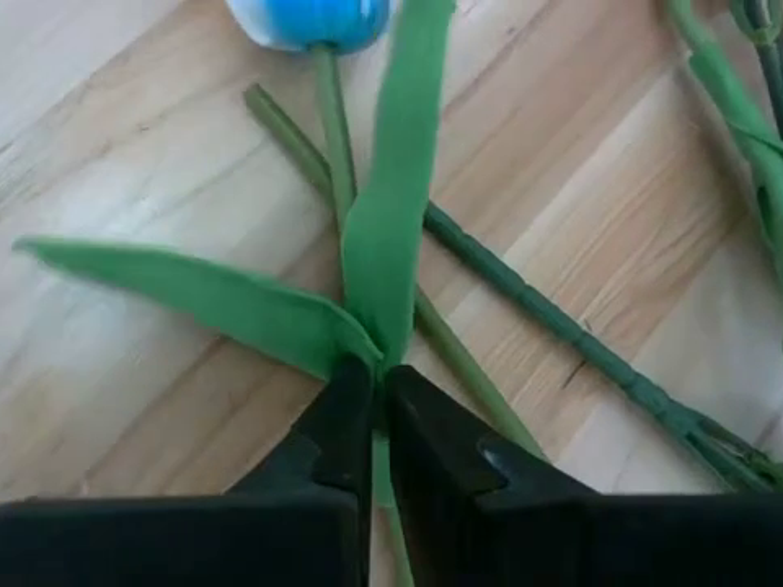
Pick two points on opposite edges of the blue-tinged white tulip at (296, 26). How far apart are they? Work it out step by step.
Real size ≈ 2.9 cm
Edge pixels: (242, 26), (384, 26)
Size in the image = 384 − 242 = 142 px
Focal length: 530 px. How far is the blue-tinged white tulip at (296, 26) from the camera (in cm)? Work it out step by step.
Distance from the camera = focal length × real size / size in the image = 530 × 2.9 / 142 = 10.8 cm
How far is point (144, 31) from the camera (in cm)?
10.6
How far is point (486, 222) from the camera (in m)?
0.123
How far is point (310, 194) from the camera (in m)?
0.113
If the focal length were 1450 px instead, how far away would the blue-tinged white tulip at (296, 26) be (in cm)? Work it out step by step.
Distance from the camera = focal length × real size / size in the image = 1450 × 2.9 / 142 = 29.6 cm
